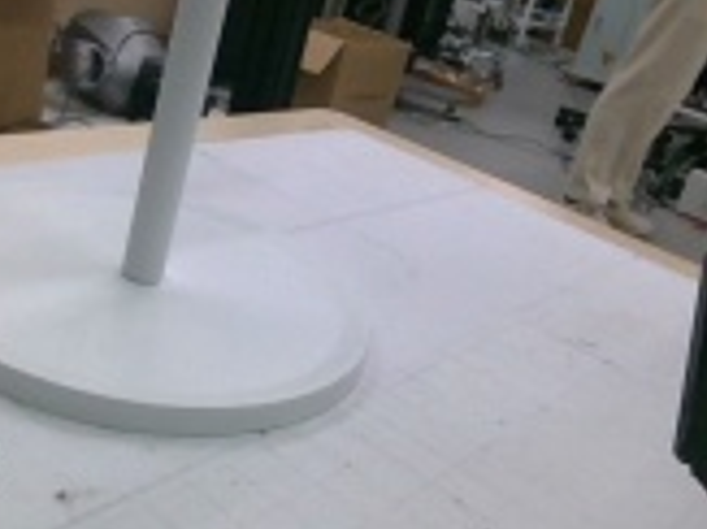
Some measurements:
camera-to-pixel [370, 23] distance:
3.81 meters
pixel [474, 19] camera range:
4.84 meters
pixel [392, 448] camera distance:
0.37 meters
